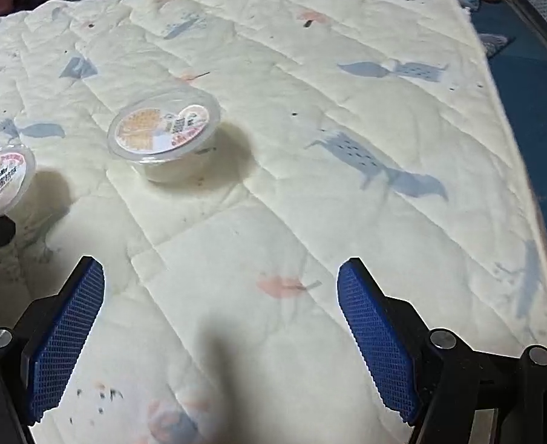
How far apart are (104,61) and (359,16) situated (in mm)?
258

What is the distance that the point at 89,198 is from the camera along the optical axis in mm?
217

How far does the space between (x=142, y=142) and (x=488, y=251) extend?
20.1 centimetres

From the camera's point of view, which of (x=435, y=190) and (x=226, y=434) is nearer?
(x=226, y=434)

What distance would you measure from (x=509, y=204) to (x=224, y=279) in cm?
17.2

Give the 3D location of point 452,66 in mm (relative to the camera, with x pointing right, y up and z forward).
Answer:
(155, 122, 268)

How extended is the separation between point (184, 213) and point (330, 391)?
0.123 metres

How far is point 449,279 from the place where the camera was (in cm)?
17.5

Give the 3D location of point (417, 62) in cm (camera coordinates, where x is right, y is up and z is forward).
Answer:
(12.5, 12.7, 27.5)

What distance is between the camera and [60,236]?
0.201 m

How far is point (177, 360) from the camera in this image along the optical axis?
0.529 ft

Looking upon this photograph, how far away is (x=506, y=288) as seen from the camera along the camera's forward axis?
0.548 ft

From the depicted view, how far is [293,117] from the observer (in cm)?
24.8

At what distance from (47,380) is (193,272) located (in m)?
0.119

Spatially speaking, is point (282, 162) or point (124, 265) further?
point (282, 162)

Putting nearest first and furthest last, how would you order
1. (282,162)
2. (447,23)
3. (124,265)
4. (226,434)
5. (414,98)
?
1. (226,434)
2. (124,265)
3. (282,162)
4. (414,98)
5. (447,23)

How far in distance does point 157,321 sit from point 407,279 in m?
0.124

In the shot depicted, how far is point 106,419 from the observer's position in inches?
5.64

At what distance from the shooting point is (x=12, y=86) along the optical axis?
0.311 m

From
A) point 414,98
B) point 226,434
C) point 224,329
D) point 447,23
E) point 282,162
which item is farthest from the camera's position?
point 447,23

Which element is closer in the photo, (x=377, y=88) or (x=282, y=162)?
(x=282, y=162)

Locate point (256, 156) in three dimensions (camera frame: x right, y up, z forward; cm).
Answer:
(-1.0, 4.0, 22.9)

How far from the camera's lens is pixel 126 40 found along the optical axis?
33.2 centimetres
